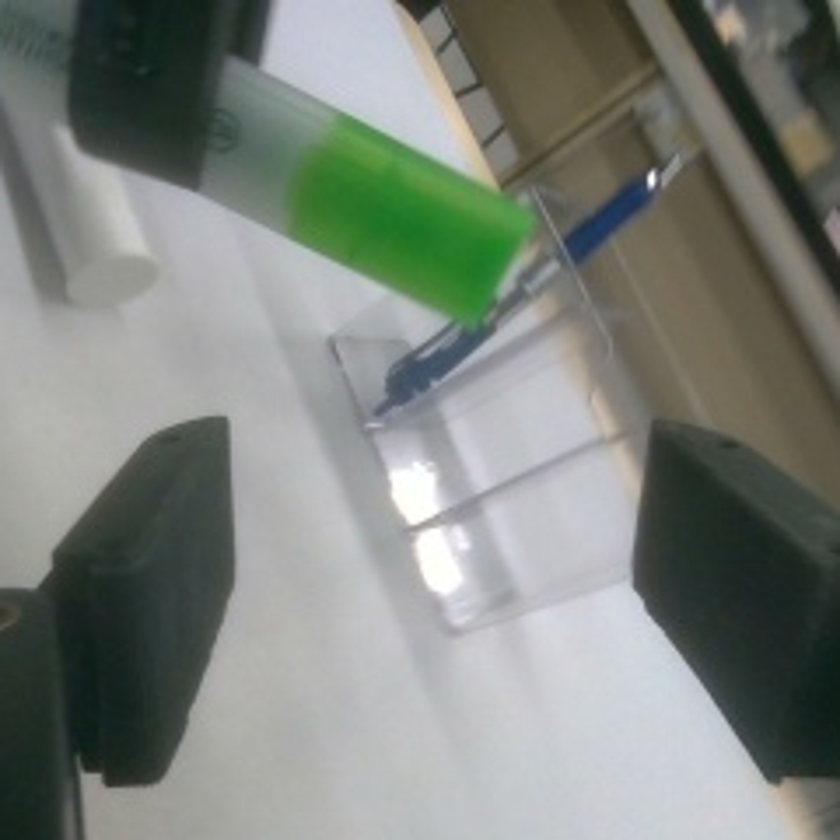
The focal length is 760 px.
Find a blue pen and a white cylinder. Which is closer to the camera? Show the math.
Blue pen: pixel (435, 358), depth ≈ 27.2 cm
White cylinder: pixel (113, 271), depth ≈ 21.2 cm
Comparison: 21.2 < 27.2
Closer: white cylinder
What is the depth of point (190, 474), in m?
0.082
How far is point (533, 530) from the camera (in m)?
0.253
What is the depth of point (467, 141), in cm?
58.1
